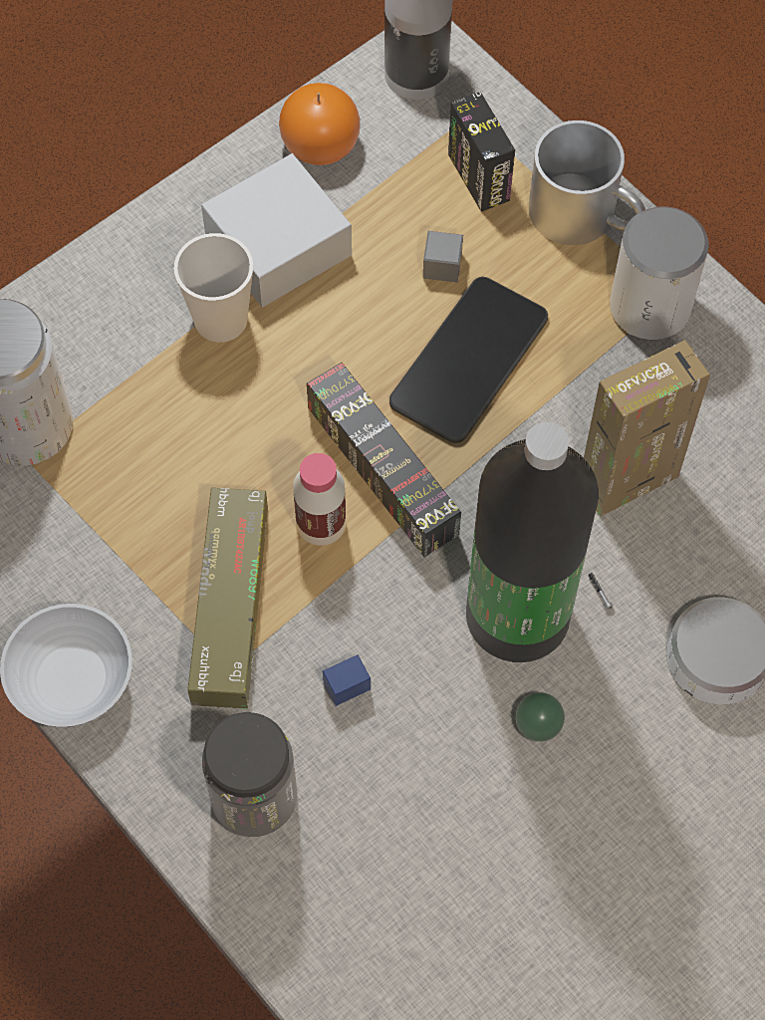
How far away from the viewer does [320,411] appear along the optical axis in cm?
169.2

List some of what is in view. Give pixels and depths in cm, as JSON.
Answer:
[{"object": "phone", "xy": [468, 360], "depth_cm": 173.4}]

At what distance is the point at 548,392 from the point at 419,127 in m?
0.312

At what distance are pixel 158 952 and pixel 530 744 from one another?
99.0cm

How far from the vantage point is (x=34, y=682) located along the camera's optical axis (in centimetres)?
160.2

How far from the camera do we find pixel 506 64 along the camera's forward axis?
302.4 centimetres

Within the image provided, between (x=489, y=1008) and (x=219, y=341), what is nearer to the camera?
(x=489, y=1008)

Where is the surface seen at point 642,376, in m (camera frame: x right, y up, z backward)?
(0.205, 0.106, -1.530)

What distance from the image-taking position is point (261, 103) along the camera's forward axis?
299.0cm

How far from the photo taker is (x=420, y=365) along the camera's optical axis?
1731 millimetres

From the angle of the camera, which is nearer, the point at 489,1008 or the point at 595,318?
the point at 489,1008

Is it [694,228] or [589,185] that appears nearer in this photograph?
[694,228]

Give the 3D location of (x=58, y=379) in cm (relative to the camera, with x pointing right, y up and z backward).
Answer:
(-27.2, 11.0, -162.9)

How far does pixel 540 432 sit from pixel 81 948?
1312mm

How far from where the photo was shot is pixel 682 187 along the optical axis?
2.924 metres

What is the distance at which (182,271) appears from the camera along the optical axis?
66.94 inches

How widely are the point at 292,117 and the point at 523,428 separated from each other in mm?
364

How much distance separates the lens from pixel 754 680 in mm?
1575
